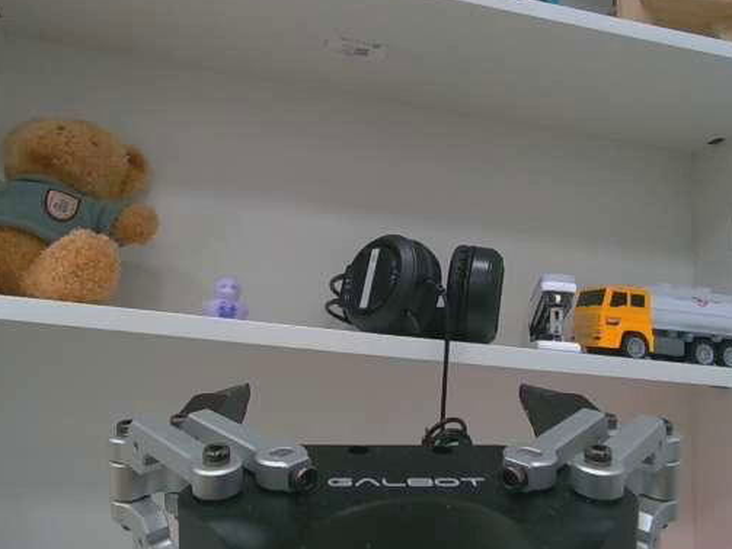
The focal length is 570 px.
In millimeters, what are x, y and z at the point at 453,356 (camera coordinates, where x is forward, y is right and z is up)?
(495, 75, -70)

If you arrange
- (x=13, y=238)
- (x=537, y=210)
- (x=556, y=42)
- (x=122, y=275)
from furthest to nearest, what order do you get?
(x=537, y=210) > (x=122, y=275) > (x=556, y=42) > (x=13, y=238)

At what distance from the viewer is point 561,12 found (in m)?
0.56

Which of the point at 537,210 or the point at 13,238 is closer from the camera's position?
the point at 13,238

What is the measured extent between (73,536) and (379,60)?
2.102 feet

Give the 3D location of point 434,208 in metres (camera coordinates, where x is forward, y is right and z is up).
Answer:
(0.762, 0.091, 0.087)

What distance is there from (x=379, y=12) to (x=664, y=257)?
0.54 metres

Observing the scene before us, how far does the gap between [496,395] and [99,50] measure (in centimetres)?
66.5

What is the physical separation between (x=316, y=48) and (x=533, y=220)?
1.212 feet

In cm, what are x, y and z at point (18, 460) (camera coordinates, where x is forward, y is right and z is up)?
(62.7, -38.6, -20.7)

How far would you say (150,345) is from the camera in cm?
66.9

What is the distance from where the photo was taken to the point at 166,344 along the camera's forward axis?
67.3cm

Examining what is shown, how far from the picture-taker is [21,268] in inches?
20.74

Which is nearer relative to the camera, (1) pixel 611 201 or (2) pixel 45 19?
(2) pixel 45 19

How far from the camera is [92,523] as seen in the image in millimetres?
634

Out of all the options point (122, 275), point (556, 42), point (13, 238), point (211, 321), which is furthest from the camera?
point (122, 275)

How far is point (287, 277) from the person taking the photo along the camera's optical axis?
71.2cm

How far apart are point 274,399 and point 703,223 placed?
64.8 centimetres

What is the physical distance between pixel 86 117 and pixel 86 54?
81mm

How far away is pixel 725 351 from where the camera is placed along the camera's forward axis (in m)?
0.66

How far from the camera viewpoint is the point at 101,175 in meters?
0.60

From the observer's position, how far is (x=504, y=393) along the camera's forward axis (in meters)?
0.75
